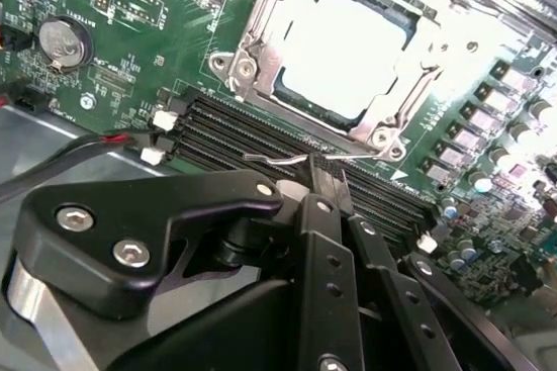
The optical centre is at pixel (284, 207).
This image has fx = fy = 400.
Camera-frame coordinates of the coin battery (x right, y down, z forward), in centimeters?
(-10.0, -7.4, 17.6)
